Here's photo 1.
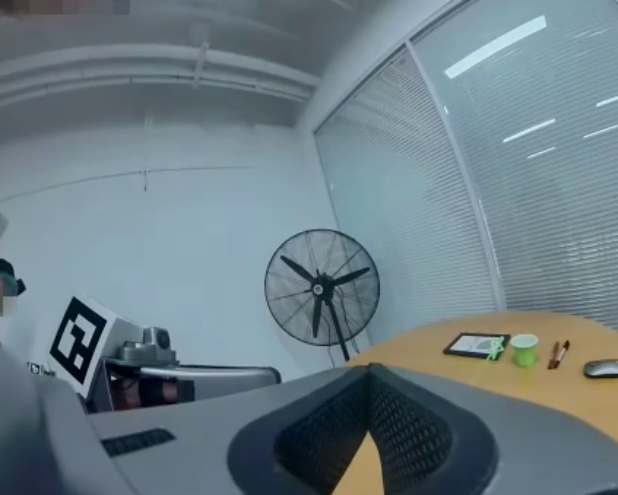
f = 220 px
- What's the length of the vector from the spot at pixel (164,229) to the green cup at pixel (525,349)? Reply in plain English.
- As the crow flies, the spot at pixel (164,229) to the green cup at pixel (525,349) is 1.97 m.
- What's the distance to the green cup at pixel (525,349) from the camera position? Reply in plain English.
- From where the picture was taken, the green cup at pixel (525,349) is about 0.36 m away.
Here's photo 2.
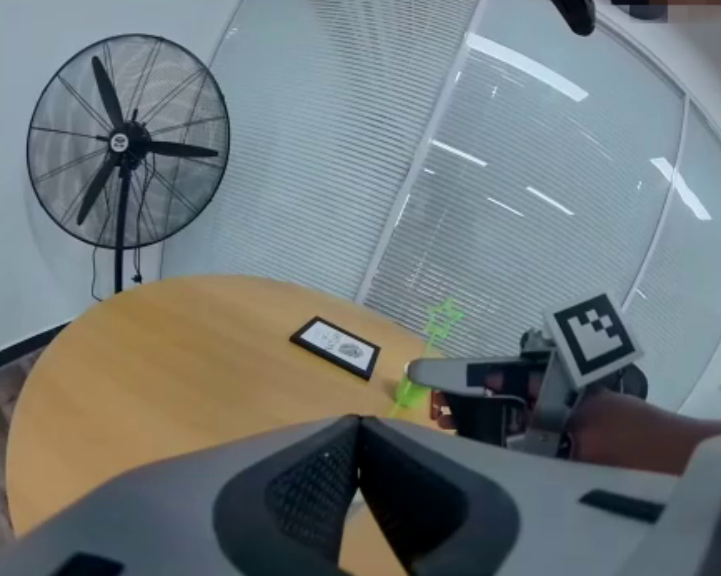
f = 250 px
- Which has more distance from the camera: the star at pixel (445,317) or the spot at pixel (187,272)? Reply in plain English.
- Of the spot at pixel (187,272) and the star at pixel (445,317), the camera is farther from the spot at pixel (187,272).
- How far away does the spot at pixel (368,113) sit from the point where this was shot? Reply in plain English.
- From where the picture was taken, the spot at pixel (368,113) is about 0.86 m away.
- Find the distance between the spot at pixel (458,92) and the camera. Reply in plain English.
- The spot at pixel (458,92) is at a depth of 0.78 m.
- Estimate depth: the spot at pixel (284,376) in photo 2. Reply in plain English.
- From the lens, the spot at pixel (284,376) in photo 2 is about 0.44 m away.
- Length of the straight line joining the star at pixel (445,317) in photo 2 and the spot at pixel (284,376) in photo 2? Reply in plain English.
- Taking depth into account, the star at pixel (445,317) in photo 2 and the spot at pixel (284,376) in photo 2 are 0.73 m apart.
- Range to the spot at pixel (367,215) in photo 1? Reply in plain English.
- The z-distance from the camera to the spot at pixel (367,215) in photo 1 is 1.53 m.
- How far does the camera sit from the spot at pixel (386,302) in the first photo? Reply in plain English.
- The z-distance from the camera to the spot at pixel (386,302) in the first photo is 1.50 m.
